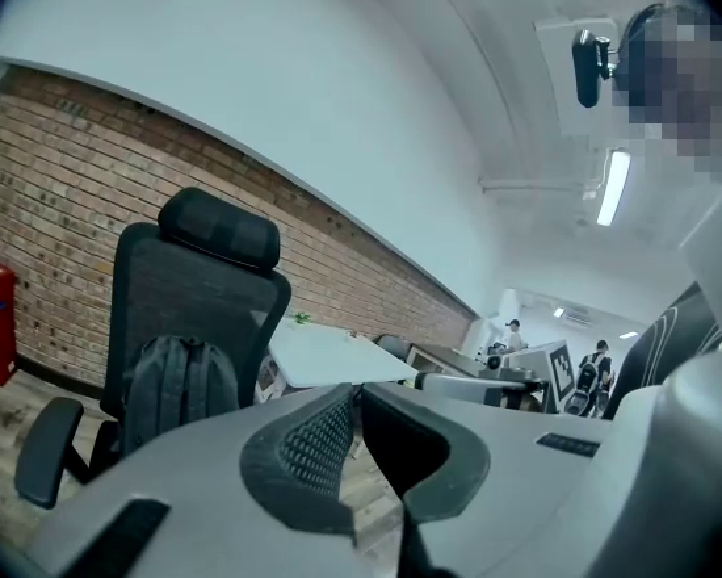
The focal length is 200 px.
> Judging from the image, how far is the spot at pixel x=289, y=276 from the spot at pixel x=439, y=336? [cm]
approximately 216.2 cm
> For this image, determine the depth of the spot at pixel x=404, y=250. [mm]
approximately 1409 mm
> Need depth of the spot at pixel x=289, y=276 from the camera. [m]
approximately 1.050 m
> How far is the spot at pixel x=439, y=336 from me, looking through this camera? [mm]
approximately 2509 mm
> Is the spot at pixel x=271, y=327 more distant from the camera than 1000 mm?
no
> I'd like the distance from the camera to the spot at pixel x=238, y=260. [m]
approximately 0.524 m
